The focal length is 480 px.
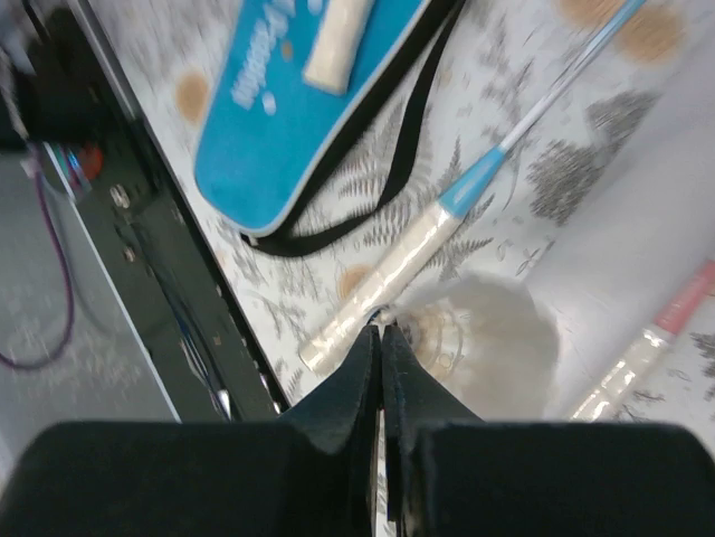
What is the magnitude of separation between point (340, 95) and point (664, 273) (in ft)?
0.740

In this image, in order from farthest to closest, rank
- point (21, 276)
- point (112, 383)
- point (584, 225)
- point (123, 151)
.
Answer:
point (21, 276) → point (112, 383) → point (123, 151) → point (584, 225)

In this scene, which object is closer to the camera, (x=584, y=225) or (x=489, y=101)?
(x=584, y=225)

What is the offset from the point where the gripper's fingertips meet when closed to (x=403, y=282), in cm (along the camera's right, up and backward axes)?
(2.4, 1.0, -17.9)

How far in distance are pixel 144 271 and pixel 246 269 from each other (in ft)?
0.392

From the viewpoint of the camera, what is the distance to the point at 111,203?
0.468 m

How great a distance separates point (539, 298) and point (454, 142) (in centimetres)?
12.0

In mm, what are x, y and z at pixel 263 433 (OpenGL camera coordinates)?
(-6, -11, -34)

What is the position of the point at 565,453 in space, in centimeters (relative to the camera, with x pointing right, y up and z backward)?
(1.4, -1.2, -3.1)

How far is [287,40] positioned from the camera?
1.116 ft

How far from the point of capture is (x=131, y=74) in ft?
1.429

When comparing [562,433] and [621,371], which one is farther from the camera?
[621,371]

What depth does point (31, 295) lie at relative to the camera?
1.855 ft

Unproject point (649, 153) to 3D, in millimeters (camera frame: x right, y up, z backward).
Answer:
(137, 54, -218)

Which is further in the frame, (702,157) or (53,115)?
(53,115)

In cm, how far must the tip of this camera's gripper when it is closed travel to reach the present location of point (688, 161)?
16.4

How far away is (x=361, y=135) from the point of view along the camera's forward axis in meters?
0.340

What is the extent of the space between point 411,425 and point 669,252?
19.8 cm

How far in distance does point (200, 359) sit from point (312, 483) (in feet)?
1.459

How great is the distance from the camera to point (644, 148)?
22.1 cm

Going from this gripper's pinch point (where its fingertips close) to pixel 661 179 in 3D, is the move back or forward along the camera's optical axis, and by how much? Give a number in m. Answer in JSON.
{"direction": "forward", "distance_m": 0.063}

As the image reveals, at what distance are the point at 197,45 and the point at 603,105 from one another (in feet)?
1.020

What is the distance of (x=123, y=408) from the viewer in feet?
1.710

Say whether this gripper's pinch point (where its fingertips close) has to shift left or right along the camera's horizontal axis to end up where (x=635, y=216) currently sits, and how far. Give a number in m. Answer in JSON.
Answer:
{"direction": "right", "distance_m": 0.123}

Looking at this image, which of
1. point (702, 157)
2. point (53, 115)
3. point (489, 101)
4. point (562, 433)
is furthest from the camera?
point (53, 115)

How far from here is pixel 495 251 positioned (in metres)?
0.312

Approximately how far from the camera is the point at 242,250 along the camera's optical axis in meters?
0.411
